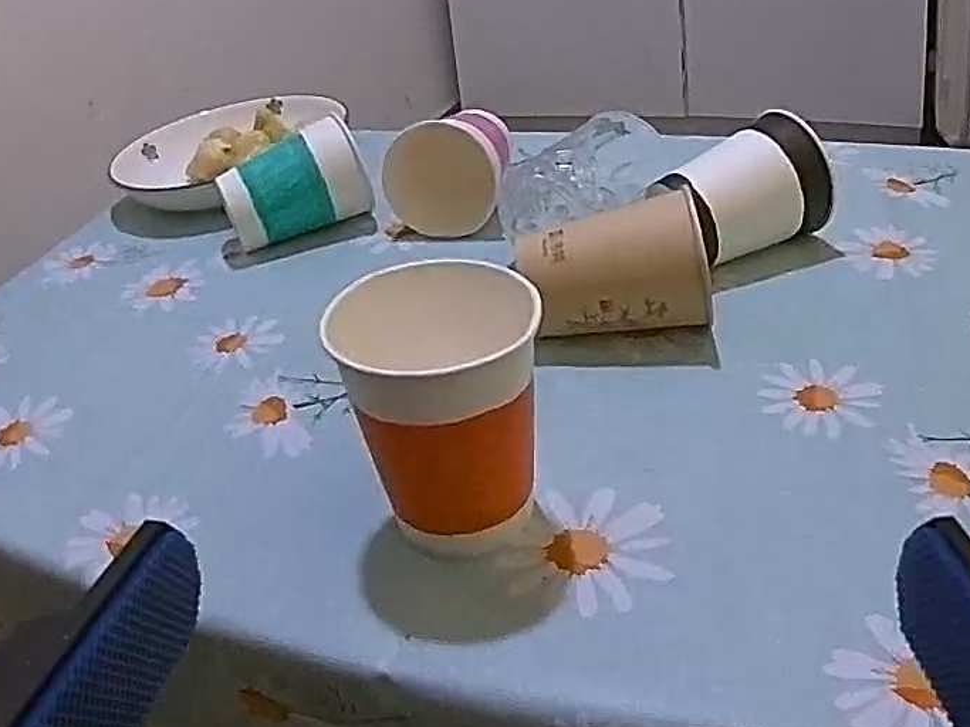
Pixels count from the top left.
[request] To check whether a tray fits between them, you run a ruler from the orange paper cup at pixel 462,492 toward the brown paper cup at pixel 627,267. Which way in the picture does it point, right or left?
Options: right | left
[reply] right
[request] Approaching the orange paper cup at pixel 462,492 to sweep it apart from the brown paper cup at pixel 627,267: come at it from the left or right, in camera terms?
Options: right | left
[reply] right
